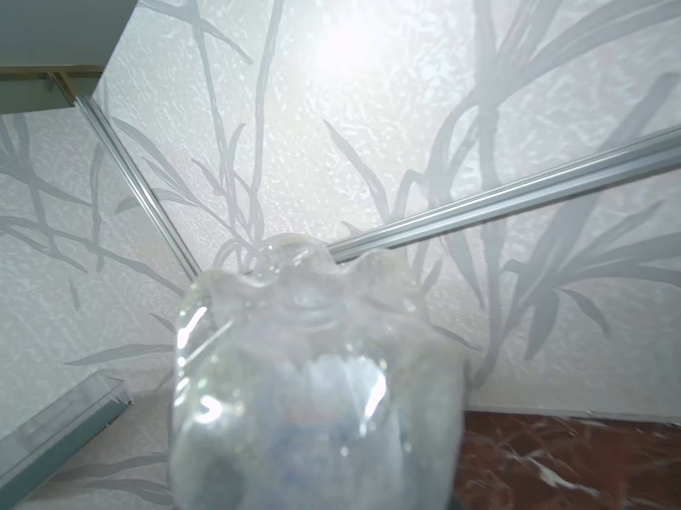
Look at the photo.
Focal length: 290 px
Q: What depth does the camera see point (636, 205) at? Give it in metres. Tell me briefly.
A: About 0.385 m from the camera.
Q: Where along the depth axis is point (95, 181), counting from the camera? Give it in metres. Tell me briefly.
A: 0.668 m from the camera.
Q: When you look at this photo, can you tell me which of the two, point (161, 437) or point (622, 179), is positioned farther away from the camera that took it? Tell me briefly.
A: Point (161, 437) is the farther one.
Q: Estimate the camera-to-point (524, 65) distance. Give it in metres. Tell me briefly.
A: Around 0.364 m.
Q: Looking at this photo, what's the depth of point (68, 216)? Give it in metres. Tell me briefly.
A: Depth: 0.610 m.
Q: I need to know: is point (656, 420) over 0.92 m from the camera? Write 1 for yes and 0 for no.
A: 0
